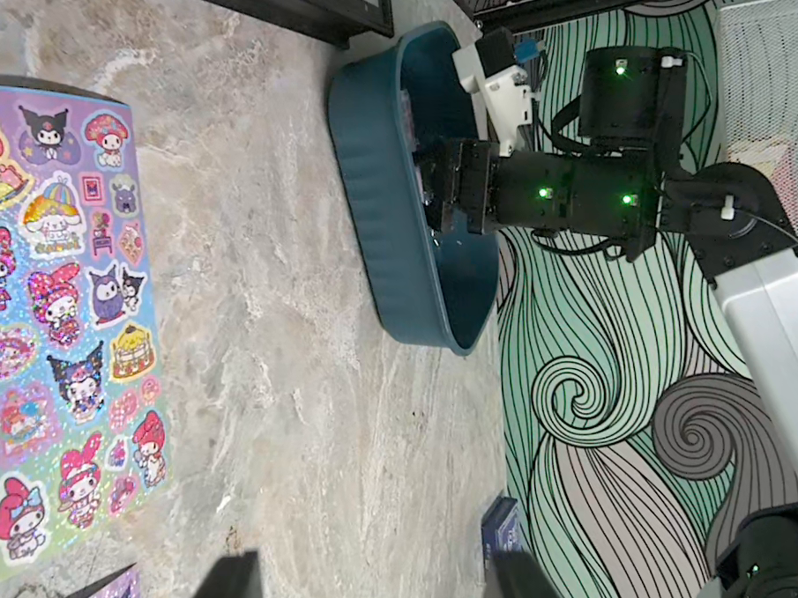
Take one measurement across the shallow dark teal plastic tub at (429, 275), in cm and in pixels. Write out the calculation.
True span ≈ 21.7 cm
Opposite edges: (386, 50), (453, 351)
Span in pixels = √((453 - 386)² + (351 - 50)²) = 308 px
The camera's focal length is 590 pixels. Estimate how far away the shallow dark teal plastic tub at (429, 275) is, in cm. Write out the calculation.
Distance from the camera = focal length × true span / span in pixels = 590 × 21.7 / 308 = 41.6 cm
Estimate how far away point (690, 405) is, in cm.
75.3
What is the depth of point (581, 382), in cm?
81.2
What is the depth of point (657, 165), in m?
0.430
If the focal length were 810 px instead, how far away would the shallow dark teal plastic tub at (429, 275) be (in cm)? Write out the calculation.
Distance from the camera = focal length × true span / span in pixels = 810 × 21.7 / 308 = 57.1 cm
